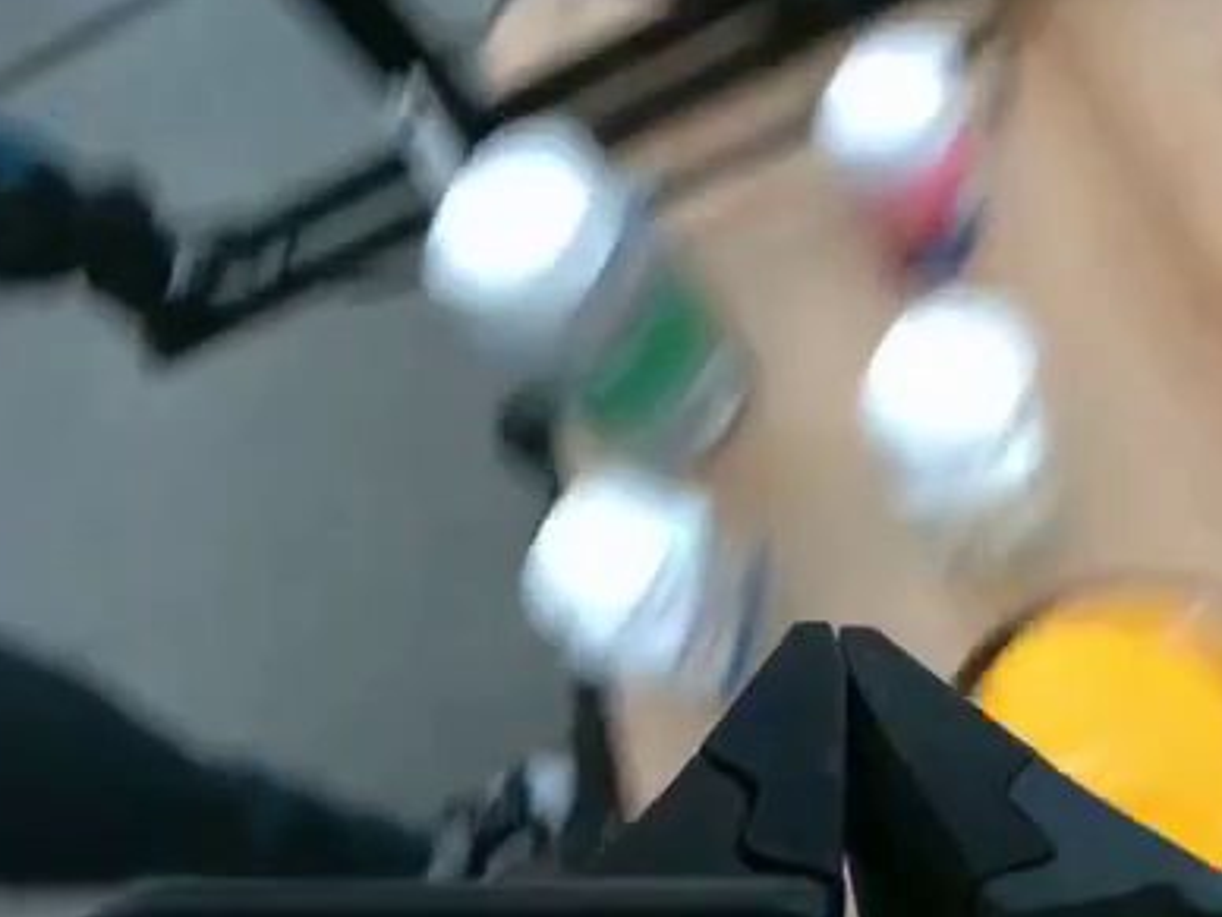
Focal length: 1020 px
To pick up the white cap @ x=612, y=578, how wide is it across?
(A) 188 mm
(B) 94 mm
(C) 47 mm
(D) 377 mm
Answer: (C)
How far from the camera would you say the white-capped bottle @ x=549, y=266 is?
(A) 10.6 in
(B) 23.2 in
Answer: (A)
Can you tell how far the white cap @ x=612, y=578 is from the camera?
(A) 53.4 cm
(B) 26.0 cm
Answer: (B)
